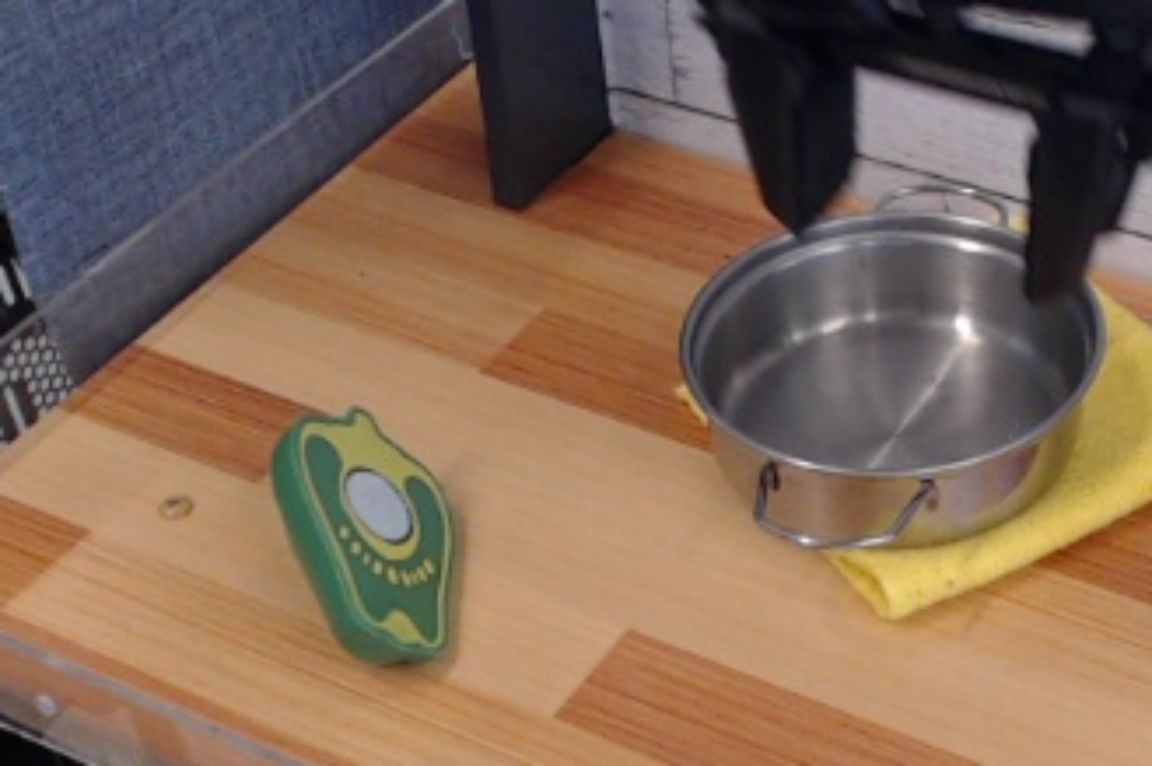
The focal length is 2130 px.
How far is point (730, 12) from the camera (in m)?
0.396
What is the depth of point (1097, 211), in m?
0.392
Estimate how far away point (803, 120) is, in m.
0.414
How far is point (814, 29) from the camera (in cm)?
40.2
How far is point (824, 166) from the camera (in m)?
0.431
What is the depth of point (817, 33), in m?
0.402
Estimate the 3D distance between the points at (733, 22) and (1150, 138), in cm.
8.1
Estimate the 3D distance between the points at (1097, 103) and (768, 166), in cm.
7.6
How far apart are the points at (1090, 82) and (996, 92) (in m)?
0.022
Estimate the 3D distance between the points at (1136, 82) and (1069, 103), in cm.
1.2
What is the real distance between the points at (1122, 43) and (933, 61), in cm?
3.6
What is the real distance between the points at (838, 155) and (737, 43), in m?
0.043
